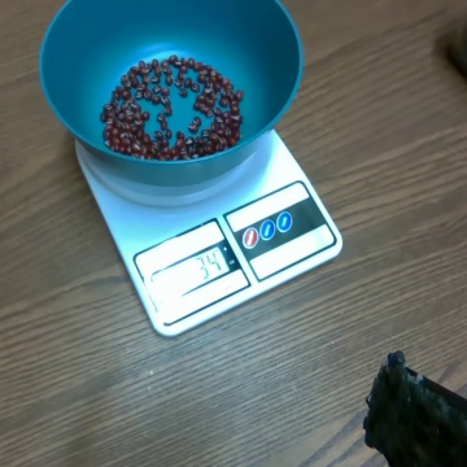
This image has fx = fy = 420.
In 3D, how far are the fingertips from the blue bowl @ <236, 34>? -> 293 millimeters
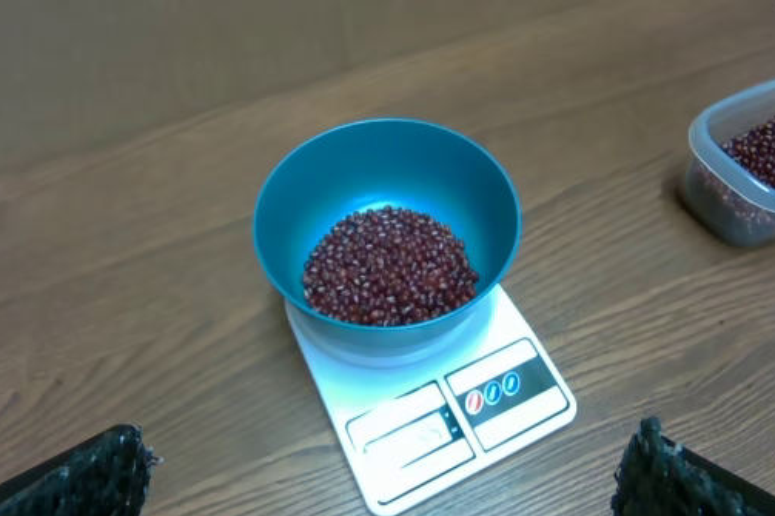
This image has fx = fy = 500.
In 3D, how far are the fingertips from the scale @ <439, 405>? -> 242 millimeters
